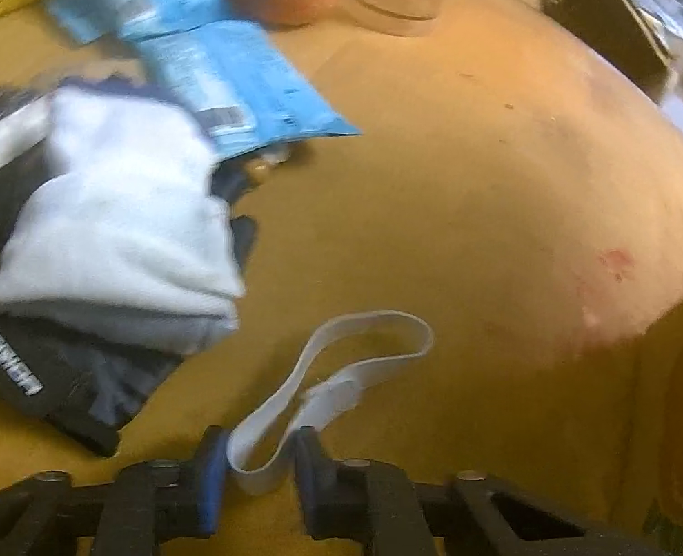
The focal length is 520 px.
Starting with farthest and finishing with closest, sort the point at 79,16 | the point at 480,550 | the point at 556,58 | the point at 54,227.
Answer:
the point at 556,58 > the point at 79,16 > the point at 54,227 > the point at 480,550

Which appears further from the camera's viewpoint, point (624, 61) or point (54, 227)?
point (624, 61)

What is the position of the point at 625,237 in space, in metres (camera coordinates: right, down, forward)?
(0.166, -0.026, 0.265)

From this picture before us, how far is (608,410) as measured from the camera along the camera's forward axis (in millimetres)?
202

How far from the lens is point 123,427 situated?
14.9 cm

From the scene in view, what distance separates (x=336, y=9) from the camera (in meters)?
0.318

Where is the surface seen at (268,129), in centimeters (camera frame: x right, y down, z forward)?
(-2.9, -6.3, 20.8)

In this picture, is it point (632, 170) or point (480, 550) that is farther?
point (632, 170)

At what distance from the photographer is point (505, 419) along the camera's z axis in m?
0.188

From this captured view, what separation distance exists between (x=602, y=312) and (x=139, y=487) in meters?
0.224

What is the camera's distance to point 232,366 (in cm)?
17.4

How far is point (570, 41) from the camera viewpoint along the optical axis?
39.5cm

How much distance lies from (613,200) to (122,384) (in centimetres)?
28.2

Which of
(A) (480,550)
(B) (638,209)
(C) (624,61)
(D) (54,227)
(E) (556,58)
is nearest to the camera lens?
(A) (480,550)

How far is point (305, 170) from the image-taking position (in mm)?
230

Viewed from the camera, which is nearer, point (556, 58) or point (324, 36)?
point (324, 36)

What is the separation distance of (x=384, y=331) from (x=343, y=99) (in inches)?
5.32

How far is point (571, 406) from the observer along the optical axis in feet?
0.652

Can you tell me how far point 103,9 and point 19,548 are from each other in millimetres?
294

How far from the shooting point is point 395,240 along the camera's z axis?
22.0 cm

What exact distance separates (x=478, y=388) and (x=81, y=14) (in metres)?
0.299

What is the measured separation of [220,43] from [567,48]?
304 millimetres

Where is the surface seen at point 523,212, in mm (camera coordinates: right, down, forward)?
(94, -34, 250)
